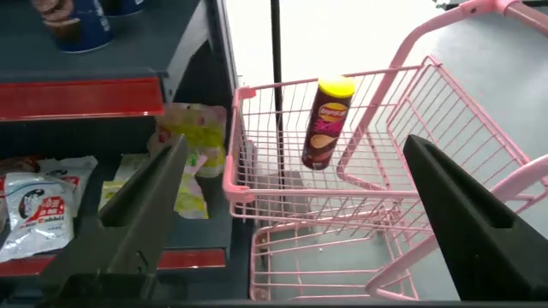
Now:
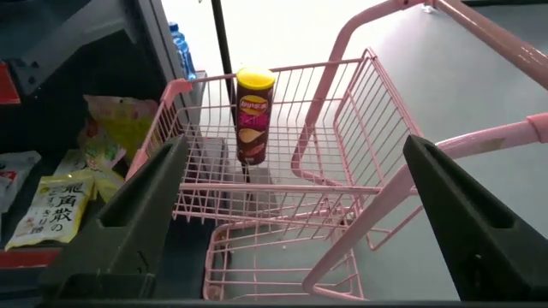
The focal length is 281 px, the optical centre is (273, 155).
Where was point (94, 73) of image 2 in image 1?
hidden
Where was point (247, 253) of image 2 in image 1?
[287, 256]
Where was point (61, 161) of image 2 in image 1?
[119, 166]
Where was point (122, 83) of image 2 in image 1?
[189, 90]
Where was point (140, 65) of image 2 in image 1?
[209, 72]
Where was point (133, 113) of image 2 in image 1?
[199, 119]
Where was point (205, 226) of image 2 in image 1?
[246, 229]
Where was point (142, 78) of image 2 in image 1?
[209, 85]
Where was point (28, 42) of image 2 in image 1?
[164, 56]
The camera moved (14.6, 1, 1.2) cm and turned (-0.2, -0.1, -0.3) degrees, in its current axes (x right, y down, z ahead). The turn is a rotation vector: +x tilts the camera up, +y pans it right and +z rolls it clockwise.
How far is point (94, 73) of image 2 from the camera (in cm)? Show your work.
Same point in image 1: hidden, so can't triangulate
Depth ≈ 59.9 cm
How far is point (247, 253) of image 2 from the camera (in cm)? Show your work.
Same point in image 1: (287, 256)
Lens distortion: small
Corrected for the turn = (287, 256) rotated by (0.2, 0.1, 0.3) degrees = (287, 255)
Shift in x = 287 - 247 = 40 px
Pixels from centre = 287 - 273 = 14 px
Depth = (focal length · move right - pixels from centre · move ahead) / shift = (281 · 14.6 - 14 · 1.2) / 40 = (4102.6 - 16.8) / 40 = 4085.8 / 40 = 102.1 cm
